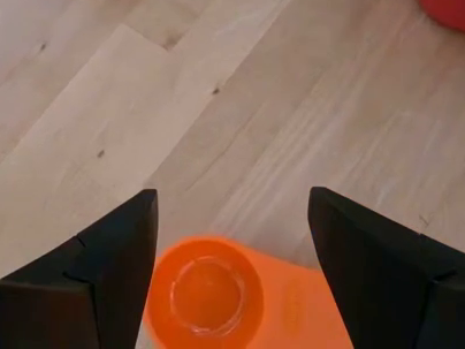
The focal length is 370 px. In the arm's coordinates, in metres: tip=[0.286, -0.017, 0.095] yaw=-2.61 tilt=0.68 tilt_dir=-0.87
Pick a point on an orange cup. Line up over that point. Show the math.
Orange cup: pixel (233, 298)
Going straight down, the gripper lands at: (246, 237)
Gap right in the image ≈ -0.008 m
Gap up in the image ≈ -0.031 m
Image right, in the arm's axes = (cos(yaw), sin(yaw)) = (cos(-2.61), sin(-2.61)) = (-0.862, -0.507)
Image up, in the arm's axes = (-sin(yaw), cos(yaw)) = (0.507, -0.862)
Move = gap right × image right + gap up × image up = -0.008 × (-0.862, -0.507) + (-0.031) × (0.507, -0.862) = (-0.009, 0.031) m
Goal = tip + move = (0.286, -0.017) + (-0.009, 0.031) = (0.277, 0.014) m
Distance to move = √((-0.009)² + 0.031²) = 0.032 m
Lined up before the move (within 0.02 m)? 0.032 ≥ 0.02, so no
